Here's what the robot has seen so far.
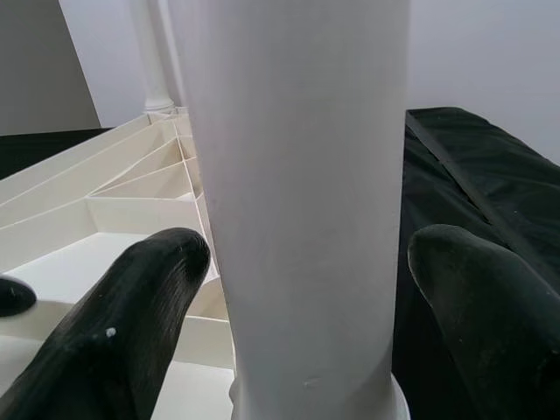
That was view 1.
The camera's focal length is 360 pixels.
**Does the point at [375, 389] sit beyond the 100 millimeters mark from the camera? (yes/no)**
no

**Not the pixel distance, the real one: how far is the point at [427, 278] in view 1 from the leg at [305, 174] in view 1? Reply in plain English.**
Roughly 49 millimeters.

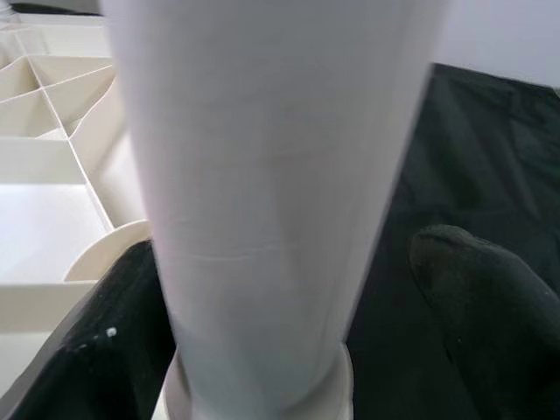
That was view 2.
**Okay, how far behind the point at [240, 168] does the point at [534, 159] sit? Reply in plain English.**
The gap is 240 millimeters.

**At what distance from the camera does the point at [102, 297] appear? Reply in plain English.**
The point at [102, 297] sits about 62 millimeters away.

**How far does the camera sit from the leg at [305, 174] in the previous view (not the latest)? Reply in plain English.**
61 millimeters from the camera.

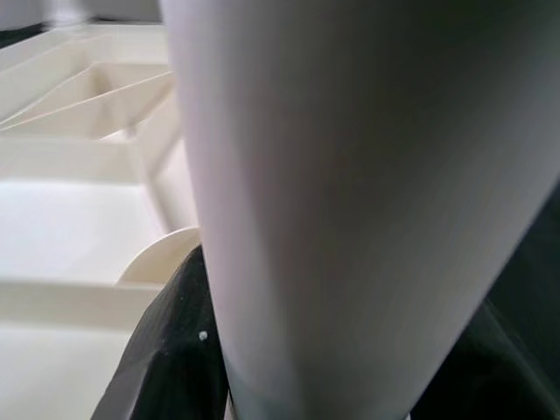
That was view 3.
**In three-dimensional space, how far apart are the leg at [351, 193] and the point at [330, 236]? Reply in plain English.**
Best guess: 7 millimeters.

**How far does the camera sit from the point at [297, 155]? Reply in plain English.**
The camera is 45 millimeters from the point at [297, 155].

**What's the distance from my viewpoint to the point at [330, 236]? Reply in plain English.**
The camera is 49 millimeters from the point at [330, 236].

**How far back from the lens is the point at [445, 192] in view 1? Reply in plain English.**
Its depth is about 334 millimeters.

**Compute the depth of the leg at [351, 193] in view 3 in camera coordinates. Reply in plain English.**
The camera is 46 millimeters from the leg at [351, 193] in view 3.

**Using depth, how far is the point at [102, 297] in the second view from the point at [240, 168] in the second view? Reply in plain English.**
About 37 millimeters apart.

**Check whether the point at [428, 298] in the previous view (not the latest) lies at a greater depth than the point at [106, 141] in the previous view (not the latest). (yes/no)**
no

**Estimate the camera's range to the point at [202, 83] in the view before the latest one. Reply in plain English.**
It's 41 millimeters away.

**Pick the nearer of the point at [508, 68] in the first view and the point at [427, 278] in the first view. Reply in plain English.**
Should be the point at [427, 278] in the first view.

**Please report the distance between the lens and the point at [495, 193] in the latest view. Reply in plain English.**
Its depth is about 48 millimeters.

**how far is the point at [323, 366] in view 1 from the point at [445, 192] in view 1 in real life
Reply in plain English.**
Around 301 millimeters, point to point.

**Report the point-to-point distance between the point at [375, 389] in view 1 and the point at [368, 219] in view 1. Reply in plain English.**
Roughly 46 millimeters in a straight line.

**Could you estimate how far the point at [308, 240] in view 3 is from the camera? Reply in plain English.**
Close to 50 millimeters.

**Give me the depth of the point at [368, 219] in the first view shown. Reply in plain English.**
The camera is 68 millimeters from the point at [368, 219] in the first view shown.

